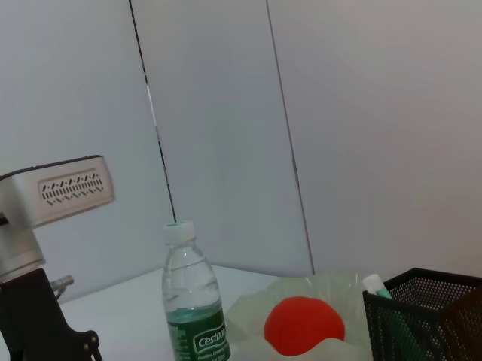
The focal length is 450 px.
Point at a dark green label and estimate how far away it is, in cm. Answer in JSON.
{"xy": [199, 340], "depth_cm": 45.6}
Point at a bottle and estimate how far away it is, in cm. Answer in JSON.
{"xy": [191, 297], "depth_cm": 46.1}
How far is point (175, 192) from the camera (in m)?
1.04
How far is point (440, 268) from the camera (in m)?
0.59
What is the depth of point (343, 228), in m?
0.70
